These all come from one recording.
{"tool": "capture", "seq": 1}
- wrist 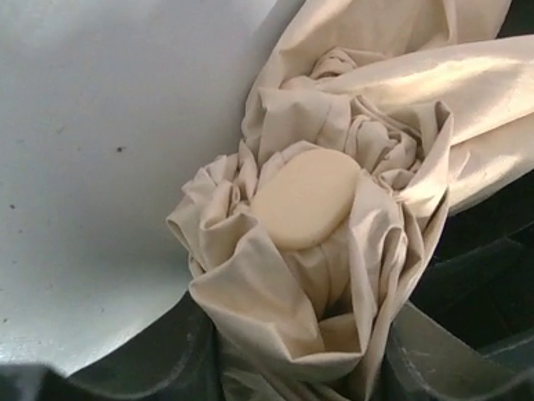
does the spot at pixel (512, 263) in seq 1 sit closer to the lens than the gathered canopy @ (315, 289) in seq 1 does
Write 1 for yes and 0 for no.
0
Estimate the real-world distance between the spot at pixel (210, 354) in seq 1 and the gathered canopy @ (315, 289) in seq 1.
about 24 mm
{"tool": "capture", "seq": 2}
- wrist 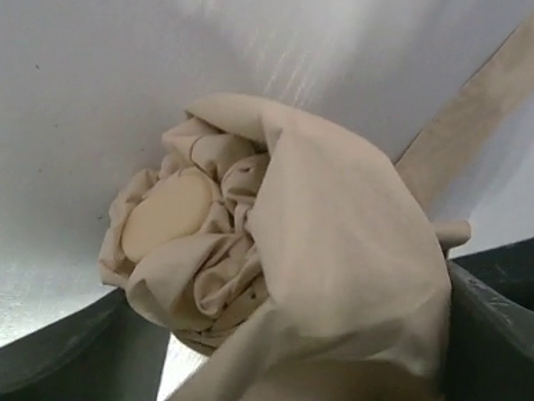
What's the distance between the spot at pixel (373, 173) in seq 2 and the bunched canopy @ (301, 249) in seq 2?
about 26 mm
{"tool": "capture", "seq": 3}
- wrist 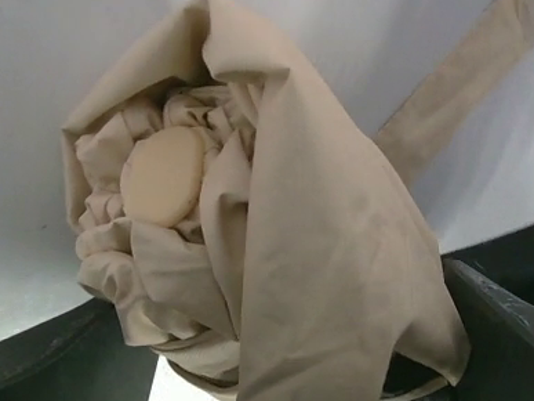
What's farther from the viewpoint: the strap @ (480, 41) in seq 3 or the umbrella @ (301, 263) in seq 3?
the strap
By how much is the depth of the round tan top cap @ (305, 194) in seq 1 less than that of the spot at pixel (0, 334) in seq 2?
32 mm
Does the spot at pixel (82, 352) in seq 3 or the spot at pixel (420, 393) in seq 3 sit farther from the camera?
the spot at pixel (420, 393) in seq 3
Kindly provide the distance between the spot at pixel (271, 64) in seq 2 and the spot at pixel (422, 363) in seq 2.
about 79 mm
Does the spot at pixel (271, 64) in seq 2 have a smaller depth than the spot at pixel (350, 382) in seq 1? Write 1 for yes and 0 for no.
0
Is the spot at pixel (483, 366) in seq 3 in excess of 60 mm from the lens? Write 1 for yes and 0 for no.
1
